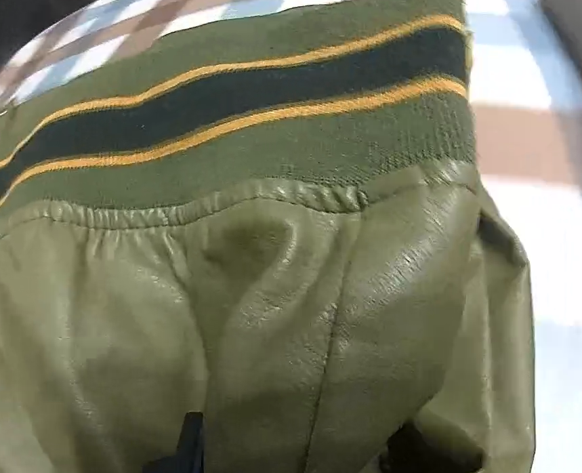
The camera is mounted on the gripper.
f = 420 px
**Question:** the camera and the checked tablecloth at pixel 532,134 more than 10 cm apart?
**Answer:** Yes

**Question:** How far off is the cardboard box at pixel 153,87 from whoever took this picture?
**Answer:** This image doesn't seem to have a cardboard box in it.

